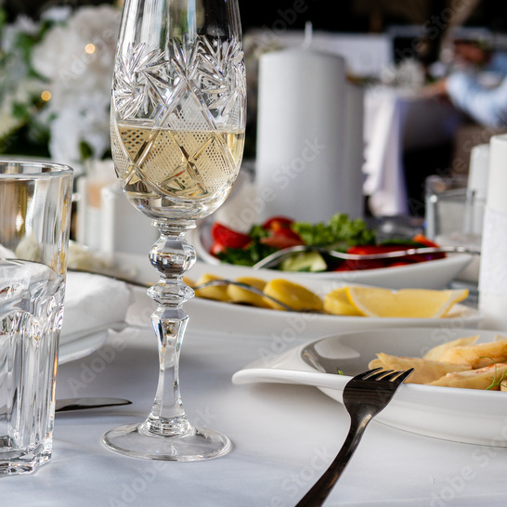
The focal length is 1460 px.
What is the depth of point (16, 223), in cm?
63.9
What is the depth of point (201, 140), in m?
0.69
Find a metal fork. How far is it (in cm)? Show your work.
Pixel: (348, 255)
Edges: (252, 266), (478, 250)
Size in the image = √((478 − 252)² + (266 − 250)²) = 227 px
Actual size ≈ 15.4 cm
Distance = focal length × actual size ÷ size in the image = 1460 × 15.4 ÷ 227 = 99.0 cm
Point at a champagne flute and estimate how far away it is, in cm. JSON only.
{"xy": [177, 165], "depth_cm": 68.7}
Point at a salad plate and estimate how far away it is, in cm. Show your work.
Pixel: (349, 277)
Edges: (115, 260), (458, 274)
Size in the image = √((458 − 115)² + (274 − 260)²) = 343 px
Actual size ≈ 22.3 cm
Distance = focal length × actual size ÷ size in the image = 1460 × 22.3 ÷ 343 = 94.9 cm
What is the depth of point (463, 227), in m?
1.12
